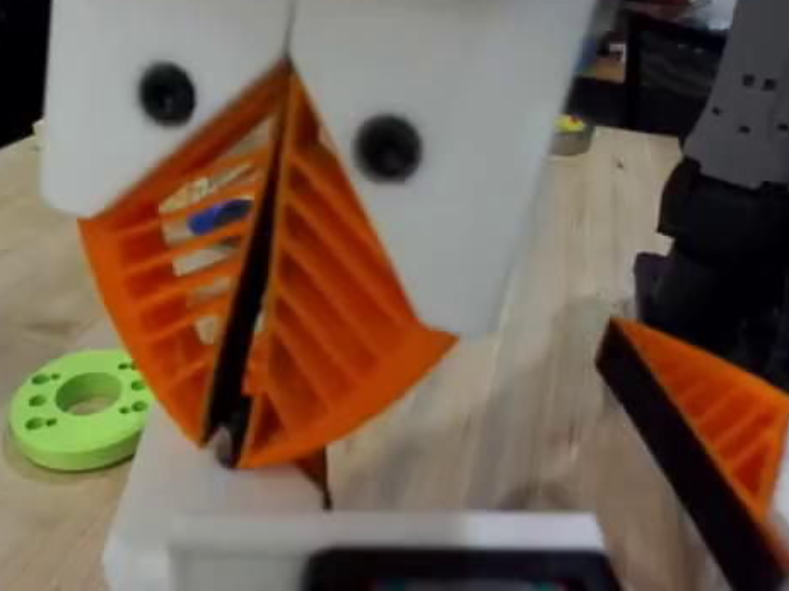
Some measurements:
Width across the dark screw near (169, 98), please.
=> 0.011 m.
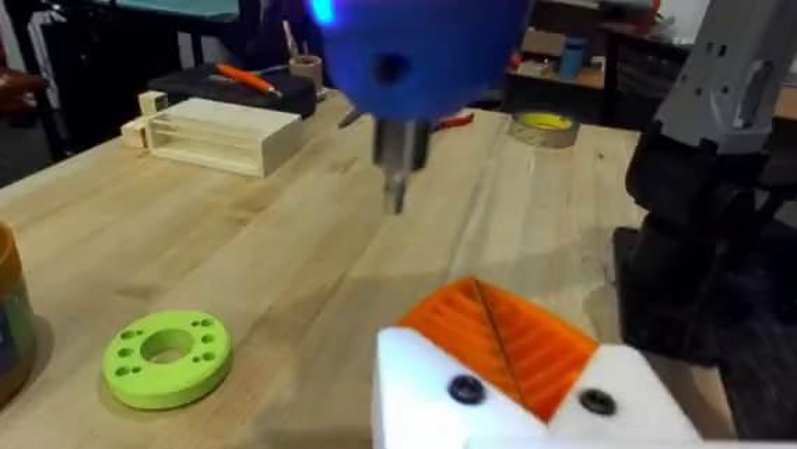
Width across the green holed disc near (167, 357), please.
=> 0.086 m.
